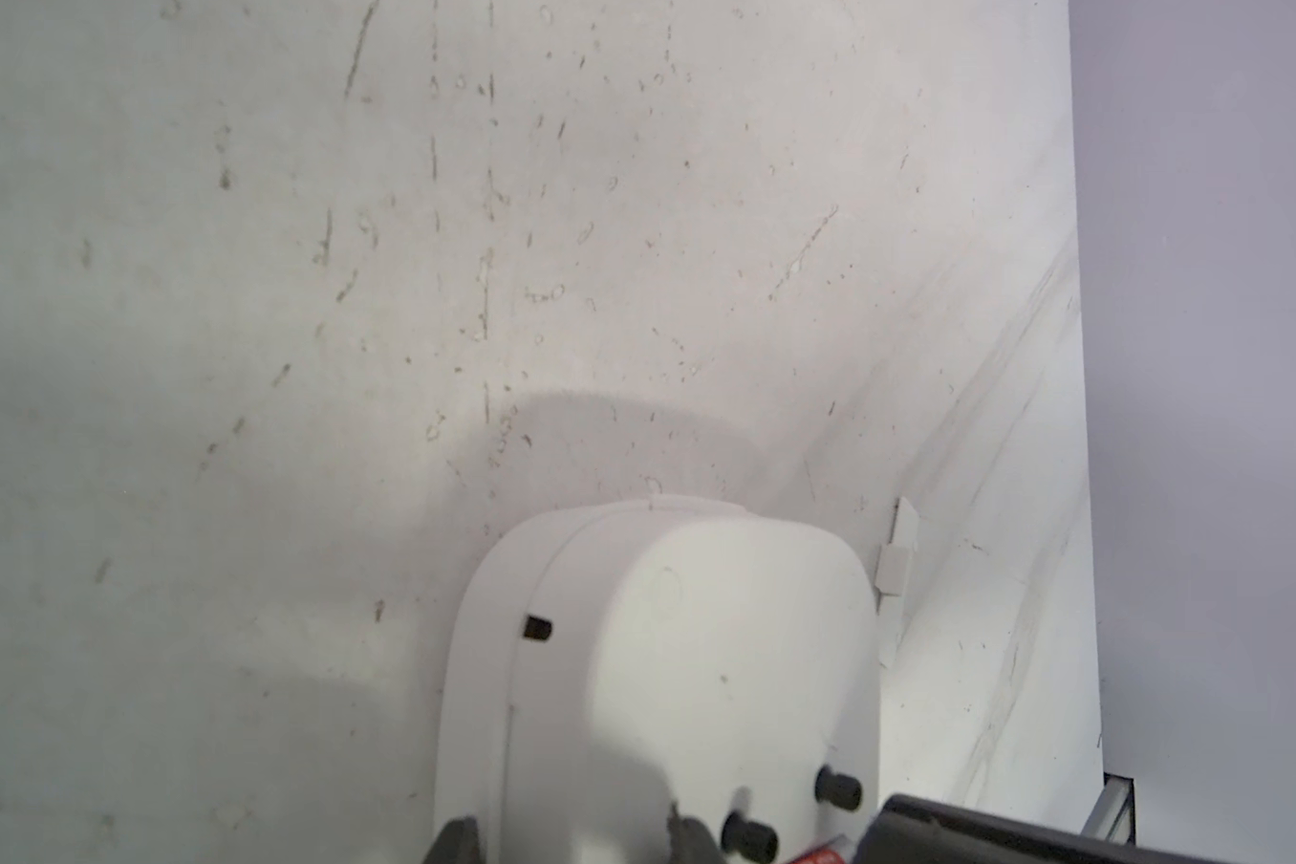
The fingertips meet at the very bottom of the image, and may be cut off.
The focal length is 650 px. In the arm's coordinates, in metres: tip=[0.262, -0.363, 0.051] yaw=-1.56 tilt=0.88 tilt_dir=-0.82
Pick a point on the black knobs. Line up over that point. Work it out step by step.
Black knobs: at (748, 832)
Where the gripper would land: (580, 857)
Error right in the picture ≈ 0.028 m
Error up in the picture ≈ -0.001 m
Picture right, in the arm's axes = (cos(yaw), sin(yaw)) = (cos(-1.56), sin(-1.56)) = (0.011, -1.000)
Picture up, in the arm's axes = (-sin(yaw), cos(yaw)) = (1.000, 0.011)
Move = error right * picture right + error up * picture up = 0.028 * (0.011, -1.000) + (-0.001) * (1.000, 0.011) = (-0.001, -0.028) m
Target = tip + move = (0.262, -0.363) + (-0.001, -0.028) = (0.261, -0.391) m
Distance to move = sqrt((-0.001)^2 + (-0.028)^2) = 0.028 m
Already lined up (within 0.02 m)? 0.028 >= 0.02, so no
